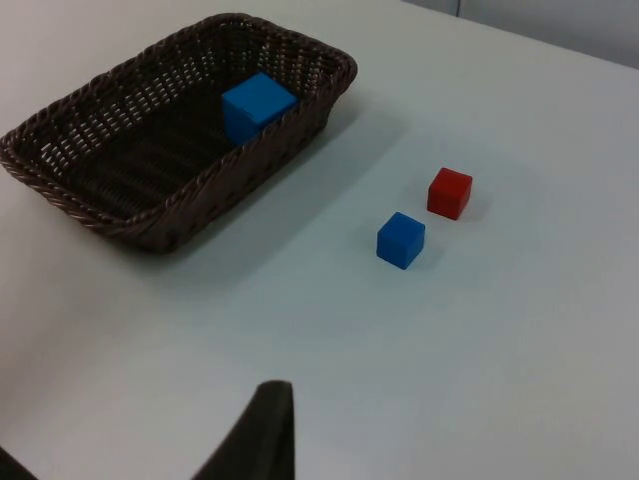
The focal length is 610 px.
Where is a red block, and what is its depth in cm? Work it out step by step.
Position in the image: (451, 191)
Endpoints: (441, 215), (456, 171)
Apparent span = sqrt((456 - 441)^2 + (215 - 171)^2) = 46 px
True span: about 3.9 cm
Distance = focal length * true span / apparent span = 610 * 3.9 / 46 = 51.7 cm
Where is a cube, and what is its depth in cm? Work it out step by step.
Position in the image: (257, 105)
Endpoints: (224, 126), (280, 85)
Apparent span = sqrt((280 - 224)^2 + (126 - 85)^2) = 69 px
True span: about 6.6 cm
Distance = focal length * true span / apparent span = 610 * 6.6 / 69 = 58.3 cm
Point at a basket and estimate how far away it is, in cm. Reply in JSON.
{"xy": [215, 199], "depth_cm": 50.3}
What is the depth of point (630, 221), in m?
0.526
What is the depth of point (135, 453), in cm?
40.2
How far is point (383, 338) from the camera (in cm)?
45.5
